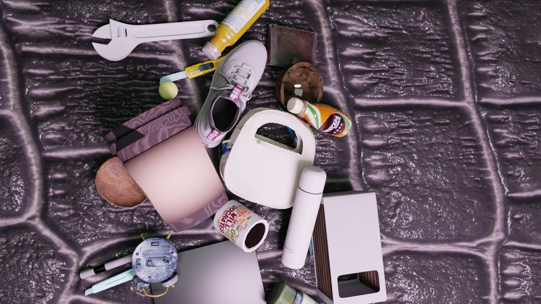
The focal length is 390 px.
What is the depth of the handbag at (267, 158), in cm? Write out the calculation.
Edge pixels: (267, 108), (267, 207)
Actual span across the view ≈ 21.3 cm
Apparent span = 207 − 108 = 99 px
Distance from the camera = focal length × actual span ÷ apparent span = 390 × 21.3 ÷ 99 = 83.9 cm
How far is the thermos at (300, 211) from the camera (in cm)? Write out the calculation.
Edge pixels: (315, 166), (291, 268)
Actual span across the view ≈ 21.9 cm
Apparent span = √((315 − 291)² + (268 − 166)²) = 105 px
Distance from the camera = focal length × actual span ÷ apparent span = 390 × 21.9 ÷ 105 = 81.3 cm
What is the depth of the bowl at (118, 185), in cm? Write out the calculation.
Edge pixels: (103, 163), (135, 206)
Actual span across the view ≈ 11.3 cm
Apparent span = √((135 − 103)² + (206 − 163)²) = 54 px
Distance from the camera = focal length × actual span ÷ apparent span = 390 × 11.3 ÷ 54 = 81.6 cm
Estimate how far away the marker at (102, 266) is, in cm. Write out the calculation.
Edge pixels: (79, 276), (131, 257)
Actual span across the view ≈ 11.5 cm
Apparent span = √((131 − 79)² + (276 − 257)²) = 55 px
Distance from the camera = focal length × actual span ÷ apparent span = 390 × 11.5 ÷ 55 = 81.5 cm
